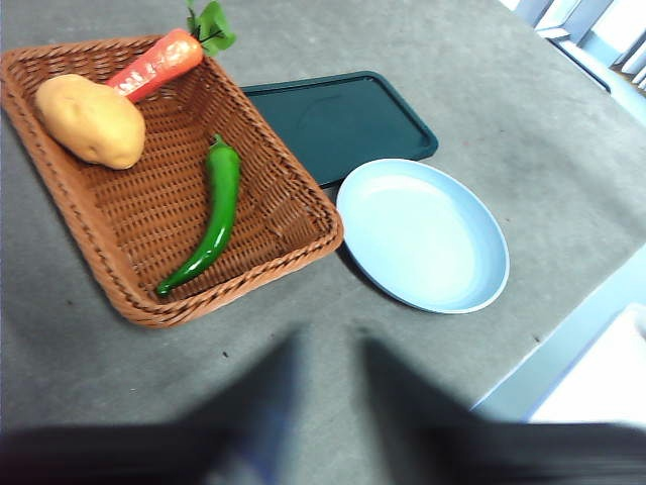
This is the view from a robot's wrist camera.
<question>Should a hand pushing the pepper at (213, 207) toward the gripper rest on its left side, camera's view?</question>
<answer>yes</answer>
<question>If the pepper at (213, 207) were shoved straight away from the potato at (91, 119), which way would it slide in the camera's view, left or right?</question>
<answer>right</answer>
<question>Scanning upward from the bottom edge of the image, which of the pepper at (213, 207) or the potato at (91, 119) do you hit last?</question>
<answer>the potato</answer>
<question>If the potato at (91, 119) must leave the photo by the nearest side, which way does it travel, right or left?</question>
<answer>left</answer>
